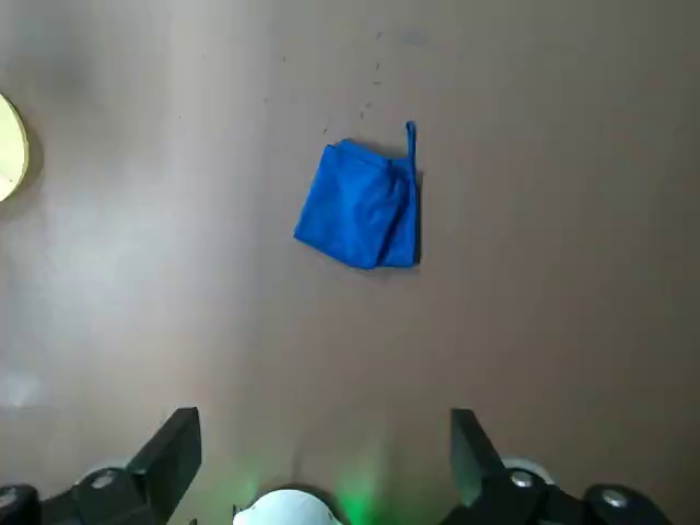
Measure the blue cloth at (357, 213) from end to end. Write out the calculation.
Physical span ~ 16.3 cm
Edges: (357, 142), (357, 268)
Apparent span = 268 - 142 = 126 px
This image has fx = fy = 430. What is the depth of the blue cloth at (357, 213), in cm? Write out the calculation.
Depth = focal length * physical span / apparent span = 430 * 16.3 / 126 = 55.6 cm
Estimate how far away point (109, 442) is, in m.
0.672
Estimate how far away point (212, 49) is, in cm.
53.3
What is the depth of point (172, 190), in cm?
57.6
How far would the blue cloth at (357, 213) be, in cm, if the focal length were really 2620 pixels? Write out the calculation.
Depth = focal length * physical span / apparent span = 2620 * 16.3 / 126 = 338.9 cm
